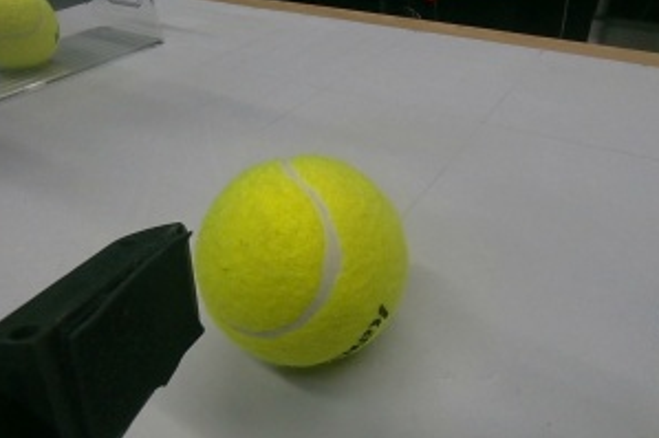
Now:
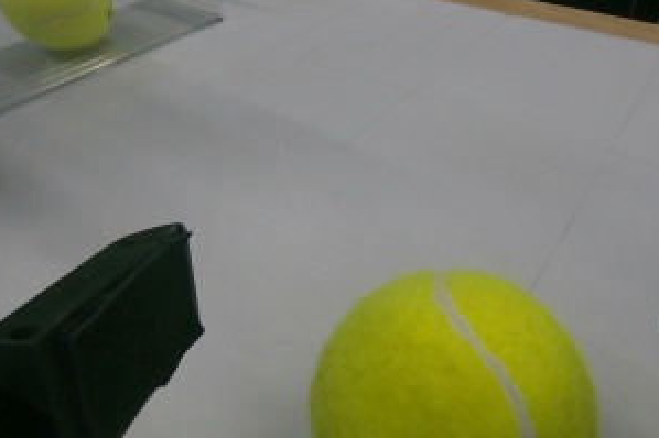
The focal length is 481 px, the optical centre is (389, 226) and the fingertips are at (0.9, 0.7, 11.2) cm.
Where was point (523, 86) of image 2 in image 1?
[419, 81]
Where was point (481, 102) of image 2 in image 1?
[382, 93]
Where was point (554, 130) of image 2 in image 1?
[439, 110]
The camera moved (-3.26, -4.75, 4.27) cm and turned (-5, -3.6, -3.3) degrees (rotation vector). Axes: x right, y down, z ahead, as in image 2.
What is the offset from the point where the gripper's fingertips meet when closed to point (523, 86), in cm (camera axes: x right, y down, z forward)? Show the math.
In image 1: (419, 81)
Lens distortion: small
With the camera's turn undone = (419, 81) rotated by (5, 3.6, 3.3) degrees = (461, 36)
Disparity in x = 461 - 523 = -62 px
Pixels from centre = 461 - 389 = 72 px
Depth = (focal length * move right - pixels from centre * move ahead) / disparity = (481 * (-3.26) - 72 * 4.27) / (-62) = (-1568.06 - 307.44) / (-62) = -1875.5 / (-62) = 30.2 cm
Right of the camera = (x - centre x) * depth / focal length = (523 - 389) * 30.2 / 481 = 8.4 cm
Down from the camera = (y - centre y) * depth / focal length = (86 - 226) * 30.2 / 481 = -8.8 cm
Offset = (right, down, depth) - fingertips = (8.4, -8.8, 30.2) - (0.9, 0.7, 11.2) = (7.5, -9.5, 19.0) cm
Is that point where the fingertips would close? no
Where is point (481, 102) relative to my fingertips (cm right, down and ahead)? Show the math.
In image 1: (382, 93)
Lens distortion: small
With the camera's turn undone = (382, 93) rotated by (5, 3.6, 3.3) degrees = (422, 47)
Disparity in x = 422 - 481 = -59 px
Pixels from centre = 422 - 389 = 33 px
Depth = (focal length * move right - pixels from centre * move ahead) / disparity = (481 * (-3.26) - 33 * 4.27) / (-59) = (-1568.06 - 140.91) / (-59) = -1708.97 / (-59) = 29.0 cm
Right of the camera = (x - centre x) * depth / focal length = (481 - 389) * 29.0 / 481 = 5.5 cm
Down from the camera = (y - centre y) * depth / focal length = (102 - 226) * 29.0 / 481 = -7.5 cm
Offset = (right, down, depth) - fingertips = (5.5, -7.5, 29.0) - (0.9, 0.7, 11.2) = (4.6, -8.2, 17.8) cm
Is that point where the fingertips would close? no
